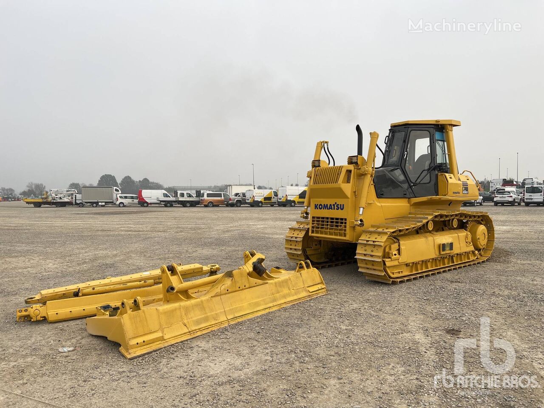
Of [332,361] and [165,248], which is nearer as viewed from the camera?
[332,361]

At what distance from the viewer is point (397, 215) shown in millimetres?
8156

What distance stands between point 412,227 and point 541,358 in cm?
362

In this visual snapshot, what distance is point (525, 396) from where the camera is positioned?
326cm

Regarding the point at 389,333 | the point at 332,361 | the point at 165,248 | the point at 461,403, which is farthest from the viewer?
the point at 165,248

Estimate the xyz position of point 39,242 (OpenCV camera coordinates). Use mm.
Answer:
(-9023, 1475, 14375)

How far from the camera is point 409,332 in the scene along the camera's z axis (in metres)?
4.70

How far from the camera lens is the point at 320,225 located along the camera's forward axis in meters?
8.06

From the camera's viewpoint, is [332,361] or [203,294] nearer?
[332,361]

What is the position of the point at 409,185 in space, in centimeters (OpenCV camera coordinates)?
(312, -41, 840)

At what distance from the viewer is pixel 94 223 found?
75.5 feet

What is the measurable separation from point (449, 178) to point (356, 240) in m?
3.10

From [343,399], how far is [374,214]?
16.0 feet

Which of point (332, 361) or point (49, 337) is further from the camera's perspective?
point (49, 337)

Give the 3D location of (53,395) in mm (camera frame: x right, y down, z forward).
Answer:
(-1993, 1749, 3379)

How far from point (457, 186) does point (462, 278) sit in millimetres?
2353

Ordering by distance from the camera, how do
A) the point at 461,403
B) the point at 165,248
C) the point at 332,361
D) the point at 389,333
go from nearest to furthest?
the point at 461,403, the point at 332,361, the point at 389,333, the point at 165,248

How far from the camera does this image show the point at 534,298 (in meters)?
6.05

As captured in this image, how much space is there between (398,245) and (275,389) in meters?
4.53

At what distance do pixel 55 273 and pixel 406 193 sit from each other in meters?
8.40

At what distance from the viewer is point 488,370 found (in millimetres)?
3719

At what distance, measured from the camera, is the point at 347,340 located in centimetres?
451

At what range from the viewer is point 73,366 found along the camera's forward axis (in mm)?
3973
